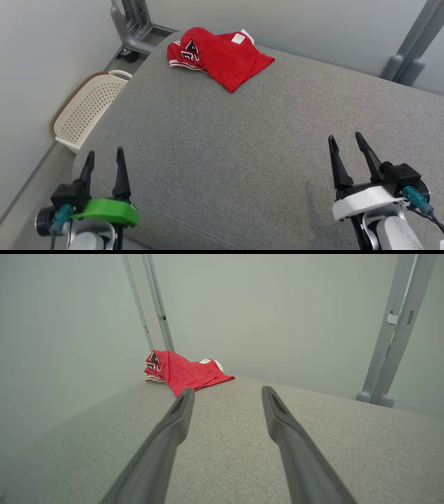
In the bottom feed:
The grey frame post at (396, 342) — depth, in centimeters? 47.3 centimeters.
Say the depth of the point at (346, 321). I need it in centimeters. 51.9 centimeters.
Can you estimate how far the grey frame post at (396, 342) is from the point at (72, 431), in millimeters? 862 millimeters.
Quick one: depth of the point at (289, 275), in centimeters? 55.6 centimeters.
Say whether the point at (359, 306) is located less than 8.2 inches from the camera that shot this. No.
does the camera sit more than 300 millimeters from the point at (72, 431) Yes.
